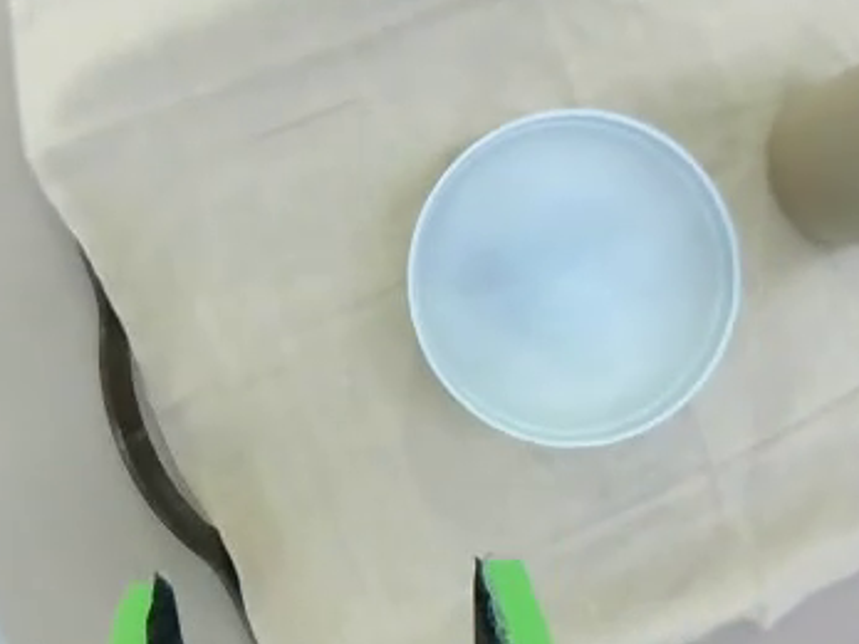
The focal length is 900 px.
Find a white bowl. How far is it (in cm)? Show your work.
Location: (573, 283)
Edges: (574, 110), (574, 444)
Size in pixels = 444 − 110 = 334 px
Actual size ≈ 12.0 cm
Distance from the camera = focal length × actual size ÷ size in pixels = 900 × 12.0 ÷ 334 = 32.3 cm
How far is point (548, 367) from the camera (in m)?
0.33
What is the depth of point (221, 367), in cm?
35.4
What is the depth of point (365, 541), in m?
0.36
